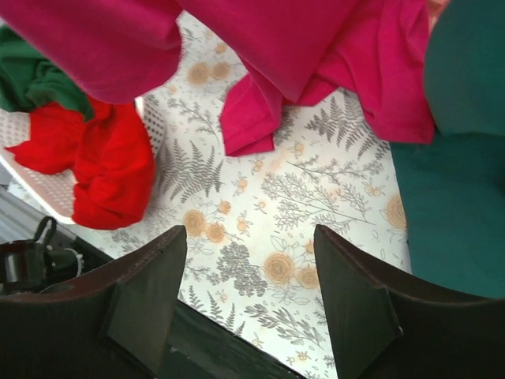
The red garment at (107, 153): still ahead of the fingertips after they advance 40 cm in the direction they face? Reply YES or NO.
NO
Relative to where the hand is now, is the red garment at (107, 153) left or right?
left
